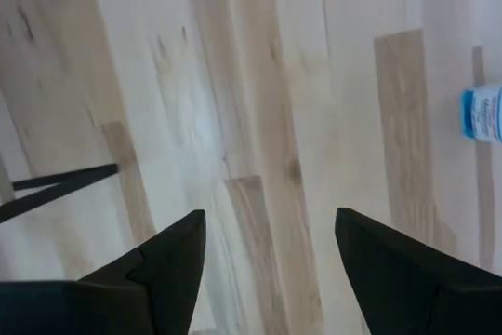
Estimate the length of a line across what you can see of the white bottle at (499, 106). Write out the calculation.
True size ≈ 4.7 cm
Endpoints: (499, 85), (499, 141)
Size in pixels = 141 - 85 = 56 px
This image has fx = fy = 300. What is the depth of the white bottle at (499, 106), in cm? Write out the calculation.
Depth = focal length × true size / size in pixels = 300 × 4.7 / 56 = 25.2 cm
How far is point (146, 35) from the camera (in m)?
0.31
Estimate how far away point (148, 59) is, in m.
0.31
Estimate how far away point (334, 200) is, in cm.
32.9
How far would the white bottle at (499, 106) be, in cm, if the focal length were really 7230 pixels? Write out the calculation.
Depth = focal length × true size / size in pixels = 7230 × 4.7 / 56 = 606.8 cm
